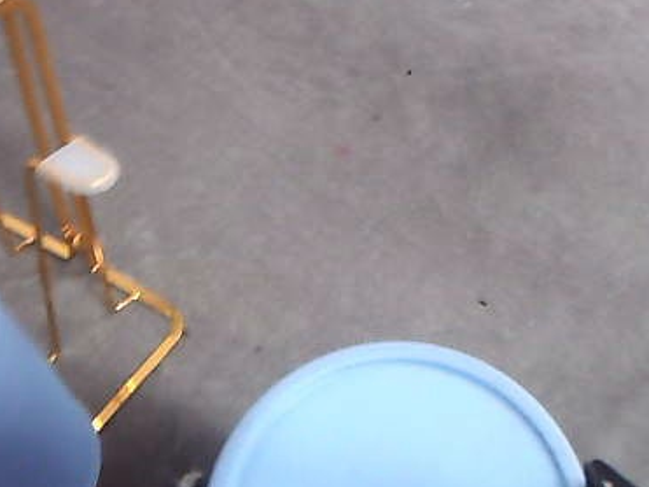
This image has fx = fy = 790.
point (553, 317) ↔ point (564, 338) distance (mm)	15
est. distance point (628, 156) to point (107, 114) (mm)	341
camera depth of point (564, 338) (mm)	441
